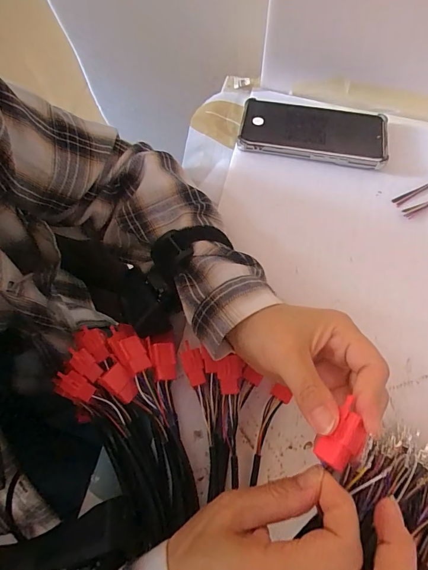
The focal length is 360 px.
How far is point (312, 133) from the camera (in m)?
0.399
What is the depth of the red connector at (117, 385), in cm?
29.5
